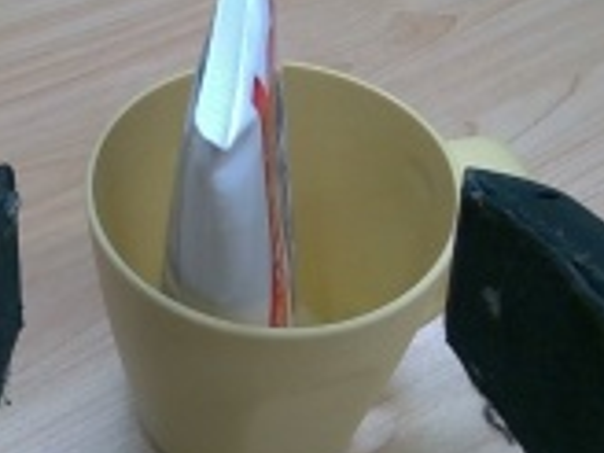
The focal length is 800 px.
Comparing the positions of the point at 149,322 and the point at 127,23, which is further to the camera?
the point at 127,23

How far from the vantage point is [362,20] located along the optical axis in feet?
1.304

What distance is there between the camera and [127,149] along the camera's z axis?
20.0cm

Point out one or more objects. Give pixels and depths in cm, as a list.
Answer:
- yellow mug (263, 399): 18.4 cm

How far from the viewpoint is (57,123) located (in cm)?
32.7

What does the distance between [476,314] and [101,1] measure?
1.090ft

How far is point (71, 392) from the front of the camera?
253 millimetres

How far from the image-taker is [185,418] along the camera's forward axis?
204 mm

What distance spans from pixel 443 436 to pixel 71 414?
11.7 cm

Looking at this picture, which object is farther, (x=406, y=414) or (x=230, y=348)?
(x=406, y=414)

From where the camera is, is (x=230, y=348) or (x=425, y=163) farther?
(x=425, y=163)

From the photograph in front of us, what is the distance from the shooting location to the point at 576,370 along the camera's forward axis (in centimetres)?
8.2

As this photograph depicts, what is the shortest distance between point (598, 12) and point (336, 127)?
25.5 centimetres

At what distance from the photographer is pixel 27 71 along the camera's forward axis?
346mm

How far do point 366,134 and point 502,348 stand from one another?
12.9 cm

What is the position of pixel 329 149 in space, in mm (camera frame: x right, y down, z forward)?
(7, -22, 225)

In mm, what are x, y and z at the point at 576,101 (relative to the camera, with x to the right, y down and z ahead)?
(118, -56, 375)

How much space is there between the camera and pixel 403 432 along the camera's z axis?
0.263 meters
